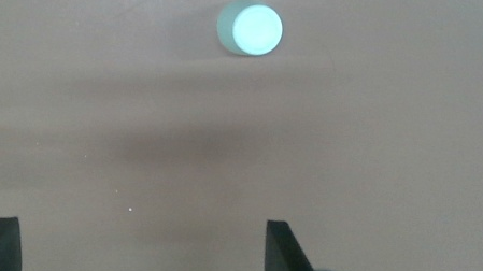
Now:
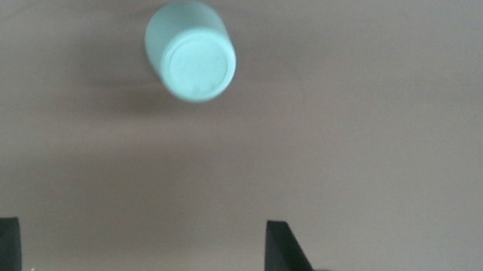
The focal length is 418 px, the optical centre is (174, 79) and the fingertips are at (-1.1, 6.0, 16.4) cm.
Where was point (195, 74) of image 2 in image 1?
[254, 34]
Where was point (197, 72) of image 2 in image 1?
[256, 33]
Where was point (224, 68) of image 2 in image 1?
[274, 30]
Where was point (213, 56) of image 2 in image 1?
[267, 21]
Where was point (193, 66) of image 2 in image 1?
[253, 28]
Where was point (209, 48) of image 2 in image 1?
[263, 16]
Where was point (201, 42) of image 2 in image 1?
[258, 13]
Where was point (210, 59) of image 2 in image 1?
[264, 23]
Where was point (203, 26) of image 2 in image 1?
[259, 5]
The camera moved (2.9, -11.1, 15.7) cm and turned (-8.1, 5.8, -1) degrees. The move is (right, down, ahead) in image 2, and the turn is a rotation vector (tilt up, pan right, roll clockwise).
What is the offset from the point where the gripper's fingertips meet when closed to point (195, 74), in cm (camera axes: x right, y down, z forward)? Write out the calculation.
Match in image 1: (254, 34)
Lens distortion: small
Without the rotation = (254, 34) rotated by (8.1, -5.8, 1) degrees = (214, -25)
Parallax in y = -25 - 74 = -99 px
Pixels from centre = -25 - 79 = -104 px
Depth = (focal length * move down - pixels from centre * move ahead) / parallax = (418 * (-11.1) - (-104) * 15.7) / (-99) = (-4639.8 - (-1632.8)) / (-99) = -3007 / (-99) = 30.4 cm
Right of the camera = (x - centre x) * depth / focal length = (195 - 174) * 30.4 / 418 = 1.5 cm
Down from the camera = (y - centre y) * depth / focal length = (74 - 79) * 30.4 / 418 = -0.4 cm
From the fingertips = (right, down, depth) - fingertips = (1.5, -0.4, 30.4) - (-1.1, 6.0, 16.4) = (2.6, -6.4, 14.0) cm
Would closing now pinch that exact spot? no
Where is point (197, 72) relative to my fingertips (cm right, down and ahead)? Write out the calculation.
Match in image 1: (256, 33)
Lens distortion: small
Without the rotation = (256, 33) rotated by (8.1, -5.8, 1) degrees = (216, -26)
Parallax in y = -26 - 72 = -98 px
Pixels from centre = -26 - 79 = -105 px
Depth = (focal length * move down - pixels from centre * move ahead) / parallax = (418 * (-11.1) - (-105) * 15.7) / (-98) = (-4639.8 - (-1648.5)) / (-98) = -2991.3 / (-98) = 30.5 cm
Right of the camera = (x - centre x) * depth / focal length = (197 - 174) * 30.5 / 418 = 1.7 cm
Down from the camera = (y - centre y) * depth / focal length = (72 - 79) * 30.5 / 418 = -0.5 cm
From the fingertips = (right, down, depth) - fingertips = (1.7, -0.5, 30.5) - (-1.1, 6.0, 16.4) = (2.8, -6.5, 14.1) cm
Would closing now pinch that exact spot? no
